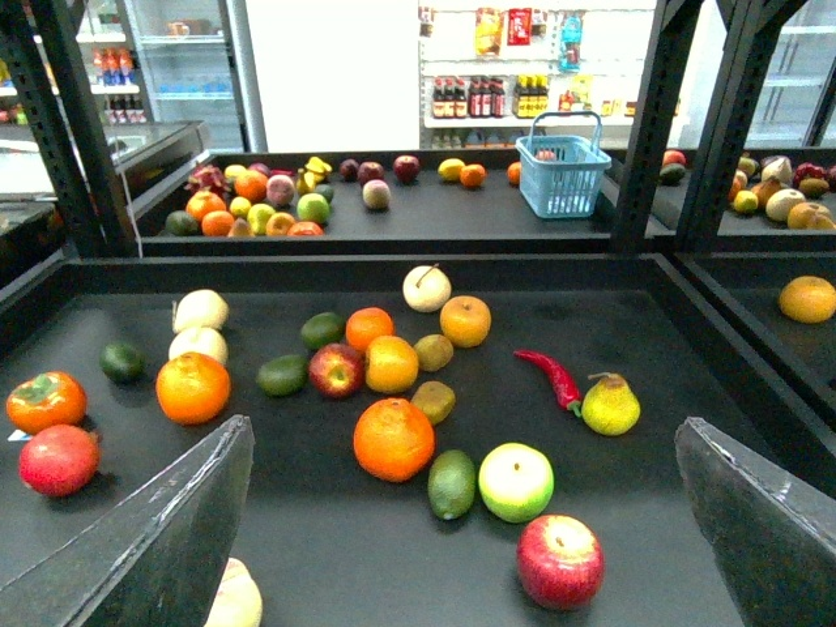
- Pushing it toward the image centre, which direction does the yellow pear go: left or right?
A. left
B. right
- A.
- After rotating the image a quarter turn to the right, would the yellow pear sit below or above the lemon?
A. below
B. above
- A.
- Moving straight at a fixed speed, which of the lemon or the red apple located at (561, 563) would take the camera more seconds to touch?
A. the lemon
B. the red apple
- A.
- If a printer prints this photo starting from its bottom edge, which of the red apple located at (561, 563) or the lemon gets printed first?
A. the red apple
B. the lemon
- A.
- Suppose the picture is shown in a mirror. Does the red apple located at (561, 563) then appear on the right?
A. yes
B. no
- B.
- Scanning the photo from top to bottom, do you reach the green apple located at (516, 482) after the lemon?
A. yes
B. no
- A.
